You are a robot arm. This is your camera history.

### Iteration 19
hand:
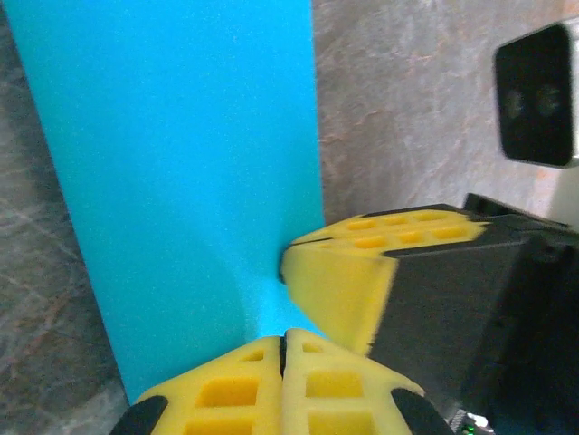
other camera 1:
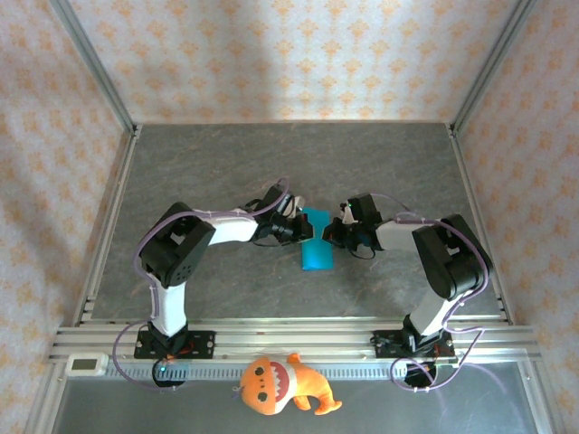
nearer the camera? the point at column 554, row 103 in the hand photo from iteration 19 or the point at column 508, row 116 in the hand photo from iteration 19 The point at column 554, row 103 in the hand photo from iteration 19.
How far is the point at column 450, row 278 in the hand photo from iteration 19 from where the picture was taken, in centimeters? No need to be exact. Around 10 centimetres.

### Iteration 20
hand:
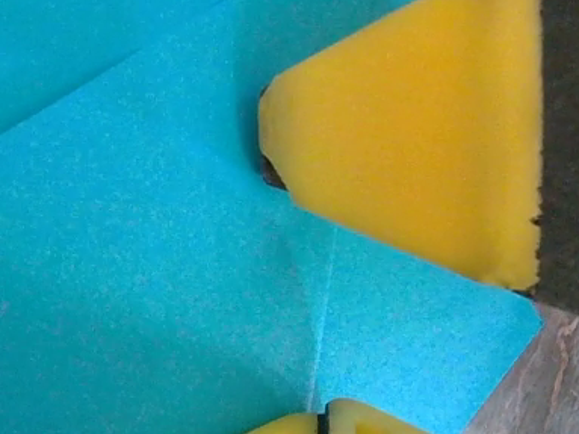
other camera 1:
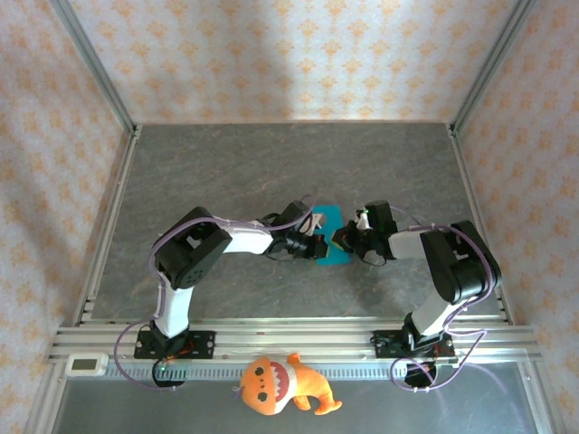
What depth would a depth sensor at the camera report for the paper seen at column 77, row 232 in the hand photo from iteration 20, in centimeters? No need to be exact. Around 7 centimetres.
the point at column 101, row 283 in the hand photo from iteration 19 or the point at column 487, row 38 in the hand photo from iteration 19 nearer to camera The point at column 101, row 283 in the hand photo from iteration 19.
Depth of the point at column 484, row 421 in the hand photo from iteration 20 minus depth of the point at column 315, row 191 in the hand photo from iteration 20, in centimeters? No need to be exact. Around 5 centimetres.
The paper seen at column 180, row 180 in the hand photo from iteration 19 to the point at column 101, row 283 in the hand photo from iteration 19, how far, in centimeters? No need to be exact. Around 3 centimetres.
